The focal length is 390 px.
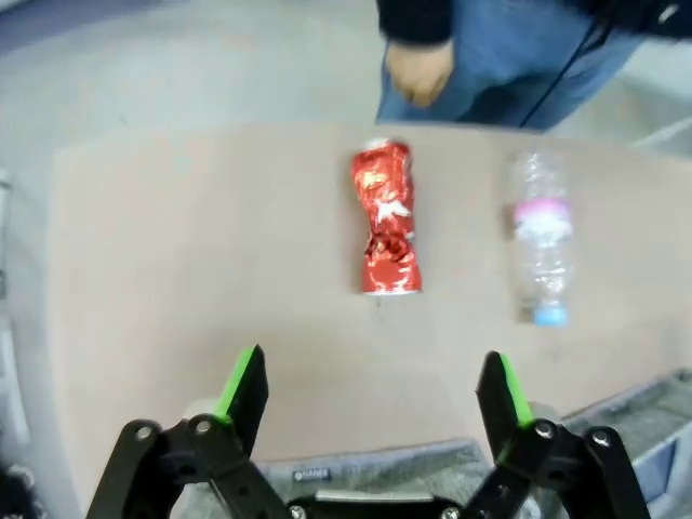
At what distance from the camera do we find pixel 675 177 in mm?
411

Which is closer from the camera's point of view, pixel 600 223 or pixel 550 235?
pixel 550 235

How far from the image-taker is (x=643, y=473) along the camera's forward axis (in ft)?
1.140

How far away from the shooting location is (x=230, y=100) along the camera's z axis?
44.95 inches

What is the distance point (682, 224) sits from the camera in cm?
40.3

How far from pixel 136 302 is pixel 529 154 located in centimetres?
41.4

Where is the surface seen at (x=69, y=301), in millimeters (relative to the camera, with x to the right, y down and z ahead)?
(-261, 34, 306)

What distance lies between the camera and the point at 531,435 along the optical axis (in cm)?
9.1

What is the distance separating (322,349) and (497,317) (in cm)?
16.8

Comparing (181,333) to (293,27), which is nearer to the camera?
(181,333)

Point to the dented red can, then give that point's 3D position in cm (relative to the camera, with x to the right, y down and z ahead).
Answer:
(386,220), at (3.1, -3.5, 30.2)

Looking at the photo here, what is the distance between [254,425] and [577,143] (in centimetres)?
44.8

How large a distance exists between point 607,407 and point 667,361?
12.8cm

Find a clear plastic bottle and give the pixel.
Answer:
(540, 247)

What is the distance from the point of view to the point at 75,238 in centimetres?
31.3

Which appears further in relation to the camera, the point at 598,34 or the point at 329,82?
the point at 329,82

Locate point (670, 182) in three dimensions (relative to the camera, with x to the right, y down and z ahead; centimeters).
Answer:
(46.0, -11.7, 40.8)

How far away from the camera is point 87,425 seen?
29.5cm

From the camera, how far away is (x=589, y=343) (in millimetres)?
363
